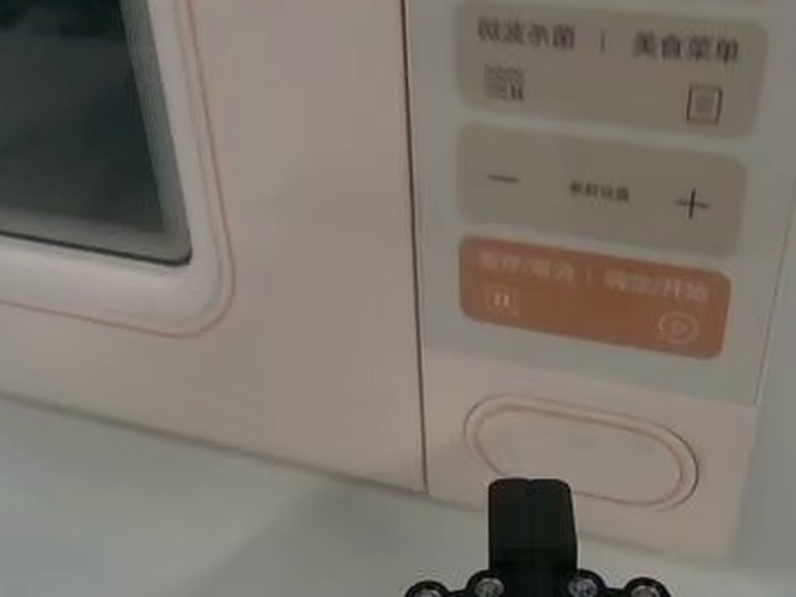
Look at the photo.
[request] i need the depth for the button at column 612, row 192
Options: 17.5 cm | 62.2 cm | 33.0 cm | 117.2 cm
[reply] 17.5 cm
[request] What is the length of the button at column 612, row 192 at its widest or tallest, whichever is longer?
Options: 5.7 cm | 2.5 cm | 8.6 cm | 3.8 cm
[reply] 5.7 cm
